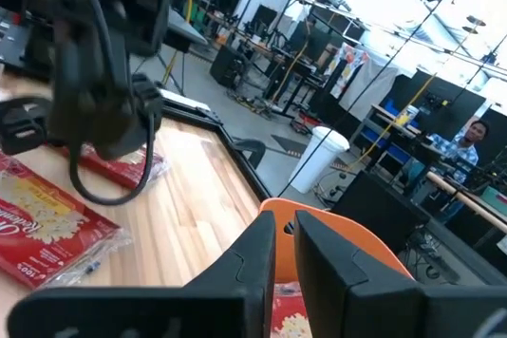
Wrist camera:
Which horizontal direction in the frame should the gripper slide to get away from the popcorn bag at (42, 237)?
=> right
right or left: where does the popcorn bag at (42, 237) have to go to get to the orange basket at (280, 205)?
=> right
